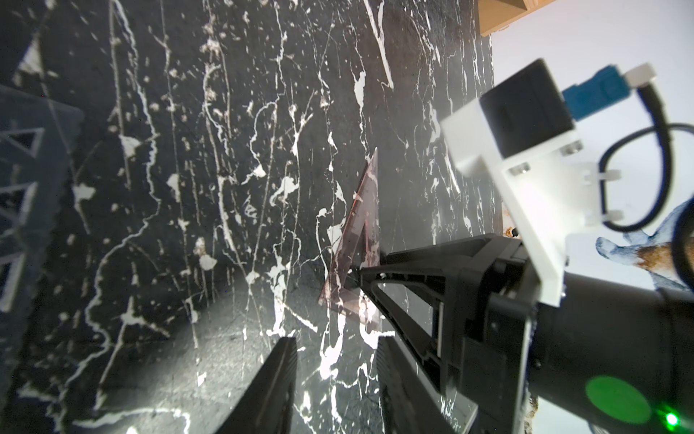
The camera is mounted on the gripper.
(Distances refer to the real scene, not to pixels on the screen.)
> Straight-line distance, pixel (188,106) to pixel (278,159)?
Estimated: 4.7 centimetres.
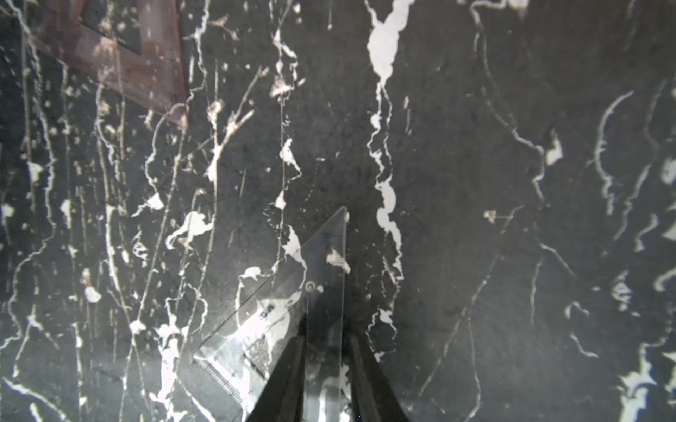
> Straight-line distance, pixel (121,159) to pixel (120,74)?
Estimated: 3.0 centimetres.
